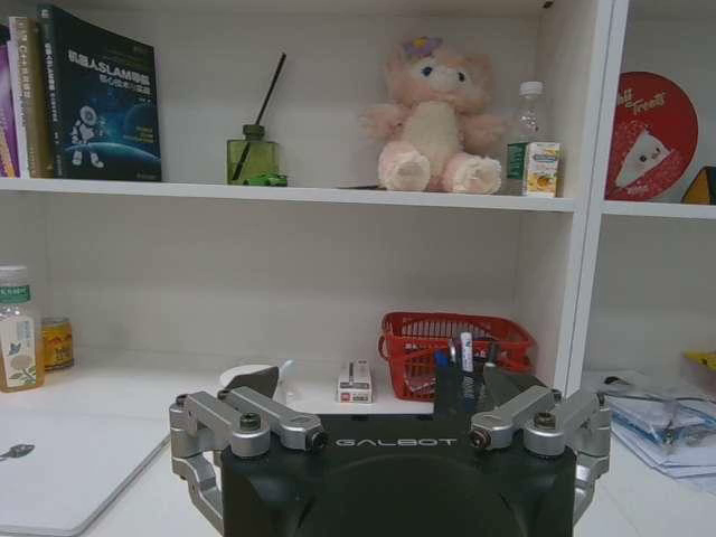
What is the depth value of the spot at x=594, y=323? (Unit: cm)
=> around 86.9 centimetres
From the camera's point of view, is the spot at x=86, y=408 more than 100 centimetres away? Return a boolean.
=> false
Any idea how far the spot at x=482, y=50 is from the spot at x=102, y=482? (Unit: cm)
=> around 86.9 centimetres
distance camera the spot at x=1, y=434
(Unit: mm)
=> around 566 millimetres
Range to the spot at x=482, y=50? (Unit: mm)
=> around 791 millimetres
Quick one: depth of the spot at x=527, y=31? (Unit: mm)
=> around 782 millimetres
